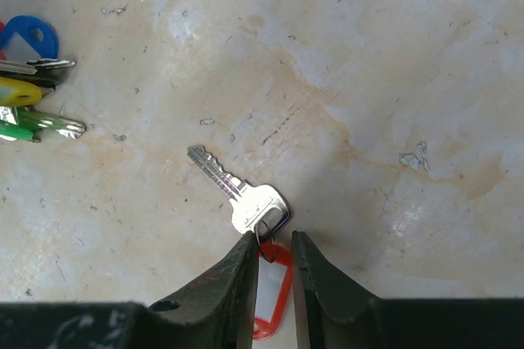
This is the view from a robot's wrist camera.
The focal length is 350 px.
Operator: Where's the yellow tag located at (16, 93) relative to the claw, left or right?
Robot: Left
Operator: Is the yellow tag located at (16, 93) beyond where the jaws end up after a 0.84 inches advance along their pointing direction? True or false?
Robot: True
Operator: Quick one: fingertip distance to the red tag located at (274, 276) (inches)?
Robot: 0.8 inches
